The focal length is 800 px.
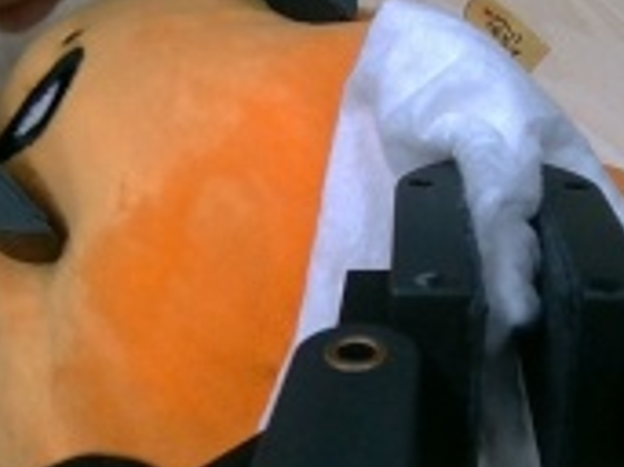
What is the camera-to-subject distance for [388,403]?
0.062m

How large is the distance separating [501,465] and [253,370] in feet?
0.137

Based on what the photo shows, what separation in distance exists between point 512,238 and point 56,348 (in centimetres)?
8.1

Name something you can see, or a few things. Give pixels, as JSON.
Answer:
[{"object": "crumpled white wipe", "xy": [461, 118]}]

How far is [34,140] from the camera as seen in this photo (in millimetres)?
152

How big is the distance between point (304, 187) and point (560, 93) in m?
0.155

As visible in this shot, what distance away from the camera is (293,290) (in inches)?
4.26

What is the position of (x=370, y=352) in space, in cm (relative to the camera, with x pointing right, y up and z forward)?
(0.5, -1.0, 7.0)

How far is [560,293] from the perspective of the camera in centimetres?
7.7

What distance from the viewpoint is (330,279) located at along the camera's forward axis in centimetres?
10.4

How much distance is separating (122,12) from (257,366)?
81 mm

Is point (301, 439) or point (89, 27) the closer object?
point (301, 439)

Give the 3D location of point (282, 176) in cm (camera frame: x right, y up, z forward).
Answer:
(-0.4, 0.8, 11.3)

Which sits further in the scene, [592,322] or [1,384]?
[1,384]

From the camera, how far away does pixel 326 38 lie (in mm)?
143

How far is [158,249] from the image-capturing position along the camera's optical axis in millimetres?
129

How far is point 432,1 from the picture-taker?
0.274m

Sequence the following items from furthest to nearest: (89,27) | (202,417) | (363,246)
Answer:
(89,27) > (202,417) > (363,246)
